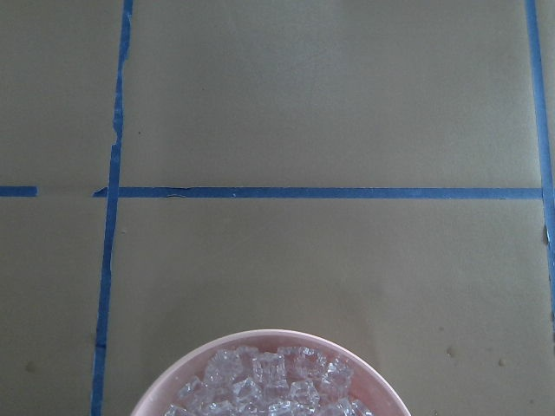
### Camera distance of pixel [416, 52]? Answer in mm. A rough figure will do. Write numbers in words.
Three hundred ninety-three millimetres.

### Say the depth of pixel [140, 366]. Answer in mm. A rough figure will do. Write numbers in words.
Three hundred fifty-four millimetres.

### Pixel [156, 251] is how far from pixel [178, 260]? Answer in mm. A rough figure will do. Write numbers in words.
Twenty-two millimetres.

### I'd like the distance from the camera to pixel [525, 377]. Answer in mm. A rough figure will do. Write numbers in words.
Three hundred forty-nine millimetres.

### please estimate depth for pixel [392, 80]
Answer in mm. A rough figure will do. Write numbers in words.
Three hundred ninety millimetres.

